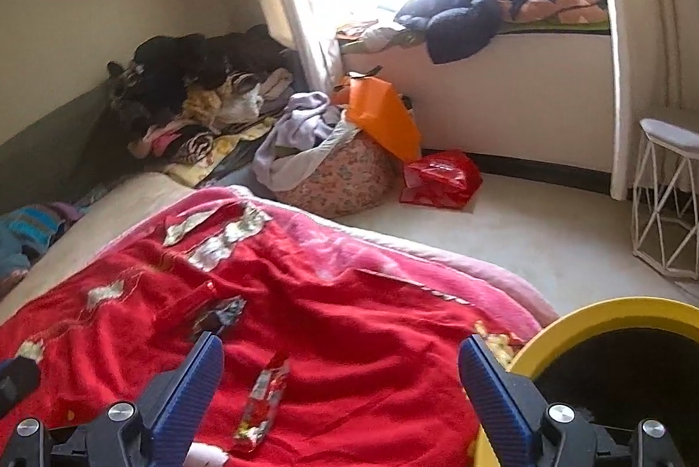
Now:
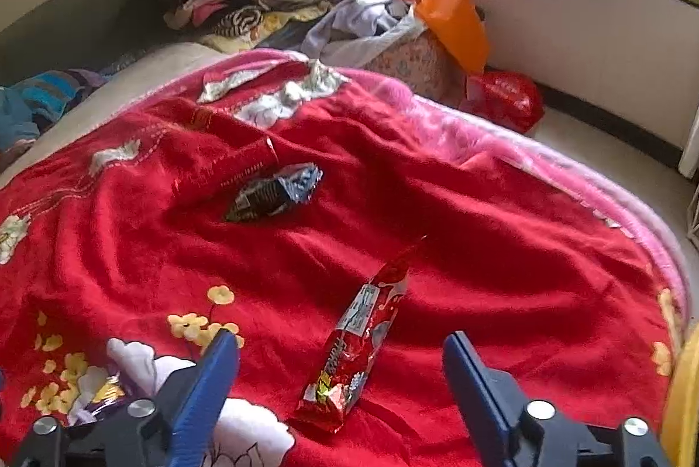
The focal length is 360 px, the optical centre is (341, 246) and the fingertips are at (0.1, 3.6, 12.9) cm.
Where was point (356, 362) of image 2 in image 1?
[262, 415]
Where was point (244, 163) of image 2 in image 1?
[197, 300]
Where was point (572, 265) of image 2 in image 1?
[399, 338]
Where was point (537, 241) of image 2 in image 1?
[375, 327]
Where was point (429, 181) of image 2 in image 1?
[308, 298]
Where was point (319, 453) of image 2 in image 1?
[241, 463]
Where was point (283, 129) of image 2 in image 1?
[222, 270]
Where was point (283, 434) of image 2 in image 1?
[223, 457]
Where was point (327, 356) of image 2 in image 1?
[244, 413]
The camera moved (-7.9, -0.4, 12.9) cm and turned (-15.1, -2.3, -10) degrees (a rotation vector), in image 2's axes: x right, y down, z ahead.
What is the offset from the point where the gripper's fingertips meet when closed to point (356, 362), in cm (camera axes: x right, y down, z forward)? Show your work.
In image 1: (262, 415)
Lens distortion: too large to triangulate
Depth by eye ≈ 16.9 cm
Right of the camera ≈ 0.7 cm
Down from the camera ≈ 5.7 cm
Offset = (right, down, depth) - fingertips = (0.7, 5.7, 16.9) - (0.1, 3.6, 12.9) = (0.6, 2.1, 4.0) cm
Between the fingers? no
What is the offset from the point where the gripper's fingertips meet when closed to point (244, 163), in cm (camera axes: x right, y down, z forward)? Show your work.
In image 1: (197, 300)
Lens distortion: too large to triangulate
Depth by eye ≈ 28.0 cm
Right of the camera ≈ -7.9 cm
Down from the camera ≈ -6.7 cm
Offset = (right, down, depth) - fingertips = (-7.9, -6.7, 28.0) - (0.1, 3.6, 12.9) = (-8.0, -10.3, 15.1) cm
Between the fingers? no
